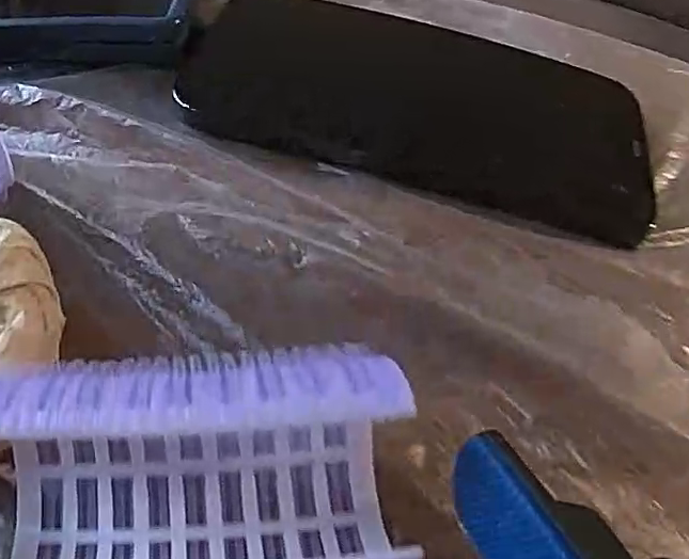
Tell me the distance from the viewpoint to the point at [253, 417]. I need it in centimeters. It's about 9.4 centimeters away.
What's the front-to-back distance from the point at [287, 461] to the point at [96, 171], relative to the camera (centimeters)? Approximately 4.9 centimeters.
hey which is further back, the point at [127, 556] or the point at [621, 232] The farther one is the point at [621, 232].
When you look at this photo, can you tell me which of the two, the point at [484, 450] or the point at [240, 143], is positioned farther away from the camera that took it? The point at [240, 143] is more distant.
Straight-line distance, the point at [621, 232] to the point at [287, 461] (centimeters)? The distance is about 11.5 centimeters.
